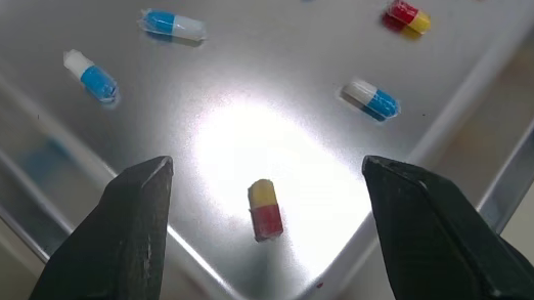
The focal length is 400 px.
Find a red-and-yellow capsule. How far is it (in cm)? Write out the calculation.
Pixel: (401, 10)
Edges: (391, 4), (429, 27)
Apparent size = √((429 - 391)² + (27 - 4)²) = 44 px
Actual size ≈ 1.8 cm
Depth = focal length · actual size / apparent size = 400 · 1.8 / 44 = 16.4 cm
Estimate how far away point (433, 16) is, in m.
0.17
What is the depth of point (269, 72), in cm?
15.2
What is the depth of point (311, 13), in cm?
16.2
